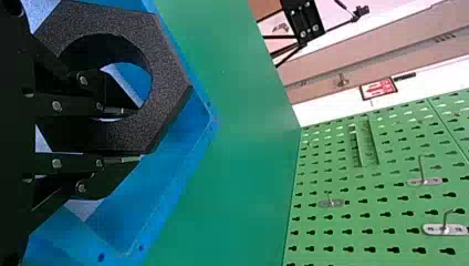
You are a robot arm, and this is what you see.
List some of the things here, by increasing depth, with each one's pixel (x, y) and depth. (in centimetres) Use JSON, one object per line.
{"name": "blue plastic bin", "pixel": [122, 227], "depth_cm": 22.0}
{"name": "metal pegboard hook", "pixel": [444, 228], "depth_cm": 54.0}
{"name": "metal pegboard hook", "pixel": [423, 181], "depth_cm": 65.8}
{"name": "green metal pegboard", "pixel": [366, 187], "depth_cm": 72.5}
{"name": "metal pegboard hook", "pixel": [330, 203], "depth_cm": 74.1}
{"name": "red and white sign", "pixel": [385, 87], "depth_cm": 128.4}

